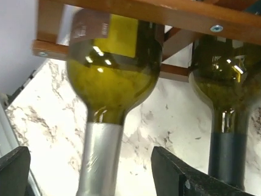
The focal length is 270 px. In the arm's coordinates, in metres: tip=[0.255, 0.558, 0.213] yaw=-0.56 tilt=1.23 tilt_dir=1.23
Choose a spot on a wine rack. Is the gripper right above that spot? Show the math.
Wine rack: pixel (158, 8)
Where the gripper would land: (186, 175)
Error right in the picture ~ 0.043 m (measured parallel to the ground, though from here the point appears left of the landing spot)
Error up in the picture ~ 0.081 m
Picture right, in the arm's axes = (cos(yaw), sin(yaw)) = (cos(-0.56), sin(-0.56)) = (0.847, -0.531)
Picture up, in the arm's axes = (-sin(yaw), cos(yaw)) = (0.531, 0.847)
Move = error right * picture right + error up * picture up = 0.043 * (0.847, -0.531) + 0.081 * (0.531, 0.847) = (0.079, 0.046) m
Target = tip + move = (0.255, 0.558) + (0.079, 0.046) = (0.334, 0.604) m
Distance to move = sqrt(0.079**2 + 0.046**2) = 0.091 m
Lined up (within 0.02 m)? 0.091 >= 0.02, so no
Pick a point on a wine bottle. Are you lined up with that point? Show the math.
Wine bottle: pixel (110, 87)
Where the gripper would land: (186, 175)
Error right in the picture ~ -0.001 m
Error up in the picture ~ 0.049 m
Picture right, in the arm's axes = (cos(yaw), sin(yaw)) = (cos(-0.56), sin(-0.56)) = (0.847, -0.531)
Picture up, in the arm's axes = (-sin(yaw), cos(yaw)) = (0.531, 0.847)
Move = error right * picture right + error up * picture up = -0.001 * (0.847, -0.531) + 0.049 * (0.531, 0.847) = (0.025, 0.042) m
Target = tip + move = (0.255, 0.558) + (0.025, 0.042) = (0.280, 0.600) m
Distance to move = sqrt(0.025**2 + 0.042**2) = 0.049 m
Lined up (within 0.02 m)? 0.049 >= 0.02, so no
